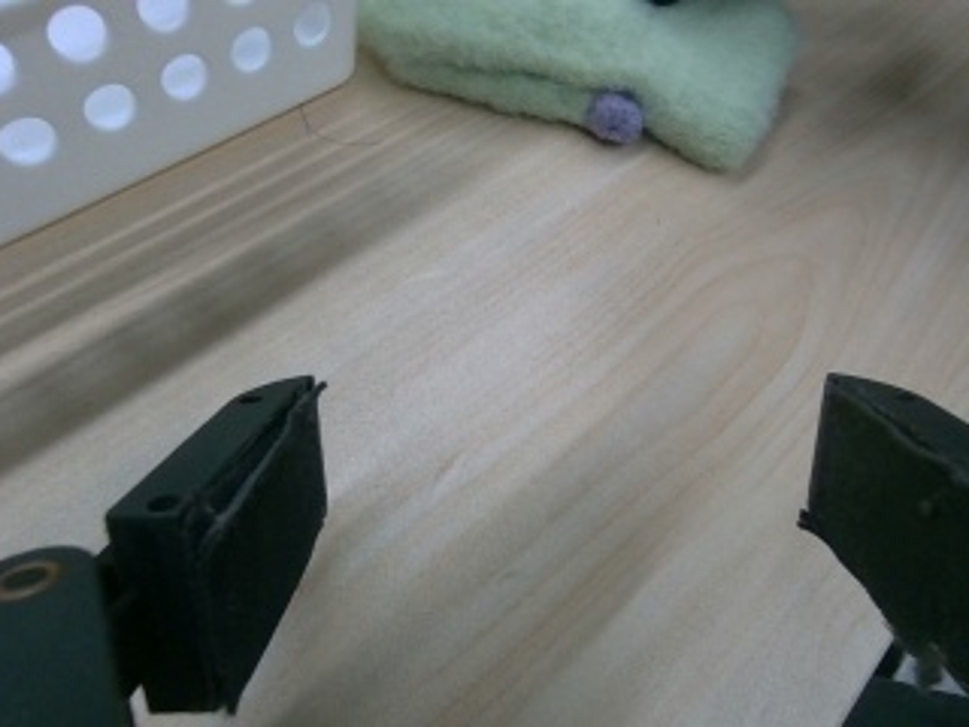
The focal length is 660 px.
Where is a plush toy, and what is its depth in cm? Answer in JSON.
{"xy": [667, 68], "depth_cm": 16.0}
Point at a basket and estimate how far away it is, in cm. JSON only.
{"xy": [46, 98], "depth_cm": 10.9}
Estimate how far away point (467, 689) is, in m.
0.11
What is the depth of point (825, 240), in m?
0.17
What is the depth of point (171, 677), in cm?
6.3
